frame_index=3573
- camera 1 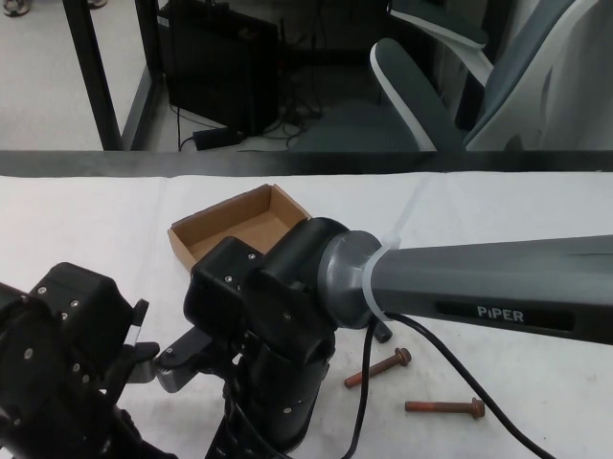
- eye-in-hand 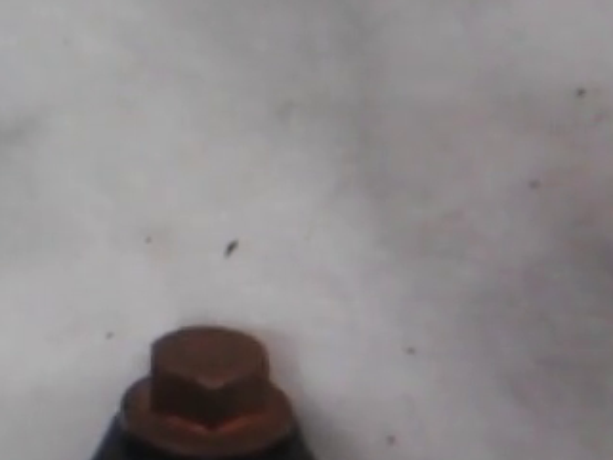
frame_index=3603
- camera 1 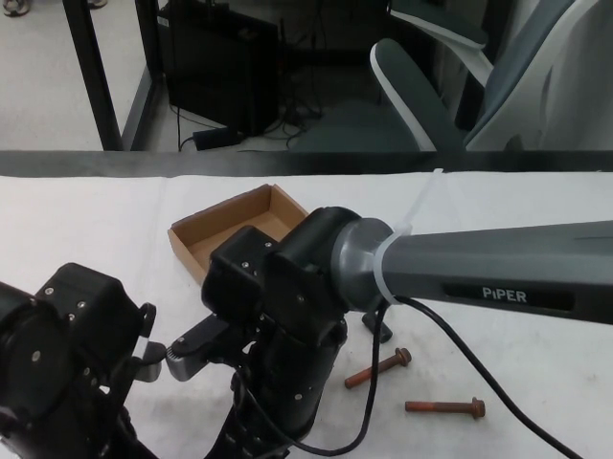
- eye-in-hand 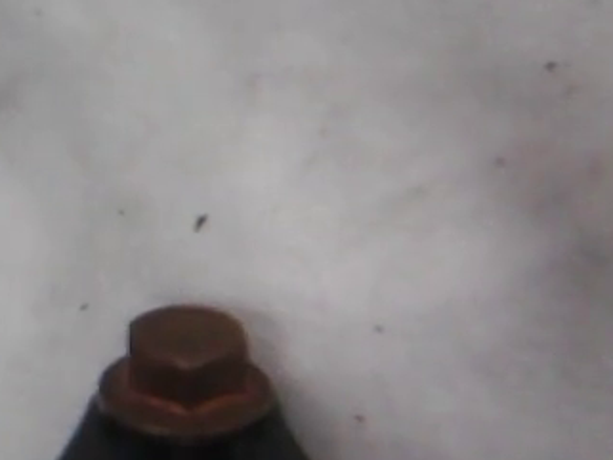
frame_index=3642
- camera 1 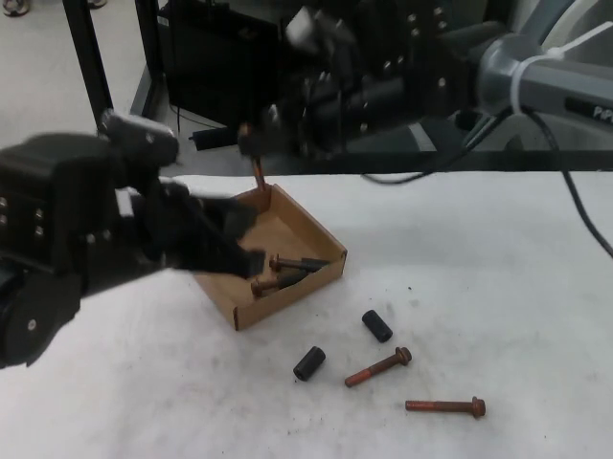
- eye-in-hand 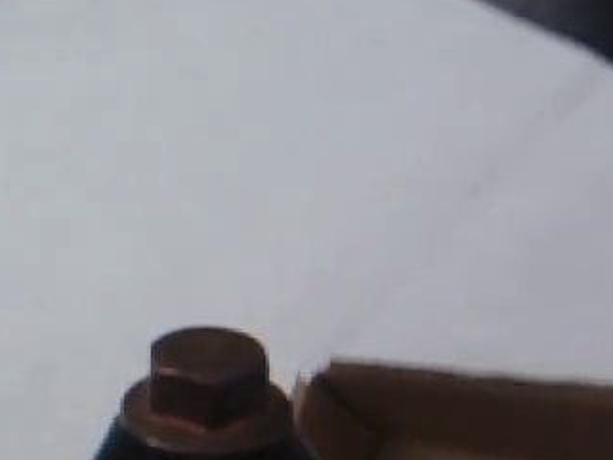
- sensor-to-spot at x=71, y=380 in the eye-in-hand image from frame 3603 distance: 12.2 cm
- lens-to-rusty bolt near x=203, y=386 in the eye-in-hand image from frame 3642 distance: 9.9 cm
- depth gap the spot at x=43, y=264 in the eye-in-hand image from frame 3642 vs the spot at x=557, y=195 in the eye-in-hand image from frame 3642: 10.6 cm
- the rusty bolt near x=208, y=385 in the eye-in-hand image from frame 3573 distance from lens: 10.3 cm
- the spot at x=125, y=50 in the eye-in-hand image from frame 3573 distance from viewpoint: 11.0 cm
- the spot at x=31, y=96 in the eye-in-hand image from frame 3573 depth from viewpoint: 11.2 cm
